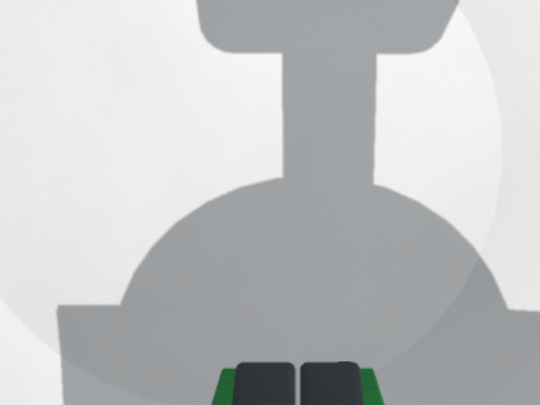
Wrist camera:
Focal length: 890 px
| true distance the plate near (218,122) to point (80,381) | 8.9 cm |
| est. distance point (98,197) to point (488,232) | 10.8 cm |
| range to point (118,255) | 25.2 cm |
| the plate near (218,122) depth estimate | 23.7 cm |
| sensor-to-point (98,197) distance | 24.6 cm |
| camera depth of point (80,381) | 26.5 cm |
